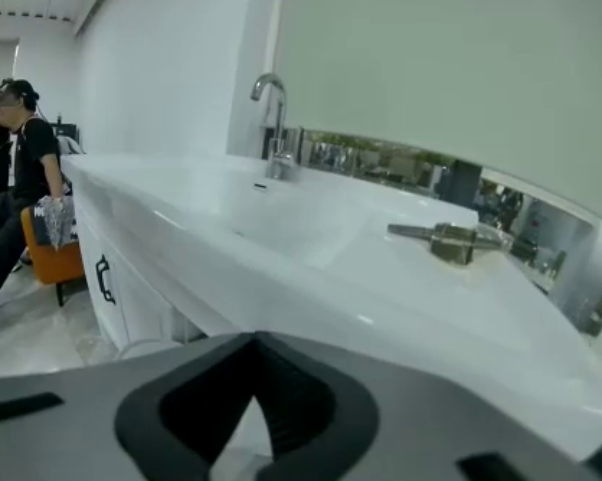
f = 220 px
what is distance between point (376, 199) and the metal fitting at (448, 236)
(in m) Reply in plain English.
In the real scene, point (376, 199) and the metal fitting at (448, 236) are separated by 0.258 metres, point to point.
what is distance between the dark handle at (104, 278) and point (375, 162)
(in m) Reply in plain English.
In the real scene, the dark handle at (104, 278) and point (375, 162) are separated by 0.968 metres, point to point.
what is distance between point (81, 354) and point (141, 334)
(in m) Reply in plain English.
In the real scene, point (81, 354) and point (141, 334) are separated by 0.663 metres, point to point.
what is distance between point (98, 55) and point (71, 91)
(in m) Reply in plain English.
In the real scene, point (98, 55) and point (71, 91) are separated by 1.572 metres, point to point.
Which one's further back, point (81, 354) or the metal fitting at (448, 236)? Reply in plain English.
In this photo, of point (81, 354) and the metal fitting at (448, 236), the more distant one is point (81, 354).
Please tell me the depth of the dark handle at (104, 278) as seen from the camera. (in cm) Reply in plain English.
From where the picture was taken, the dark handle at (104, 278) is about 38.5 centimetres away.
